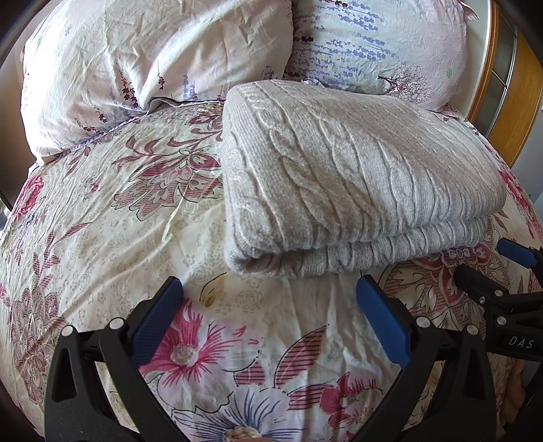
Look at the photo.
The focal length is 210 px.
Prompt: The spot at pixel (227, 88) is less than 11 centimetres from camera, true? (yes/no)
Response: no

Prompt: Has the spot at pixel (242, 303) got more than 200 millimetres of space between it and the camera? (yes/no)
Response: no

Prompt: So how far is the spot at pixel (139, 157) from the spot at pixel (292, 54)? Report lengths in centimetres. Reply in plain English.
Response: Straight-line distance, the spot at pixel (139, 157) to the spot at pixel (292, 54): 27.5 centimetres.

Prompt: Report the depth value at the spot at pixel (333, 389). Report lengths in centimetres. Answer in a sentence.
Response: The estimated depth of the spot at pixel (333, 389) from the camera is 7.8 centimetres.

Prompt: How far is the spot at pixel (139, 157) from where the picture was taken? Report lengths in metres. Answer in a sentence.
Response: Relative to the camera, the spot at pixel (139, 157) sits at a depth of 0.188 metres.

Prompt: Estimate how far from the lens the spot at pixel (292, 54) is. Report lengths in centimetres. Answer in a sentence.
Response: Along the camera's viewing axis, the spot at pixel (292, 54) is 25.0 centimetres out.

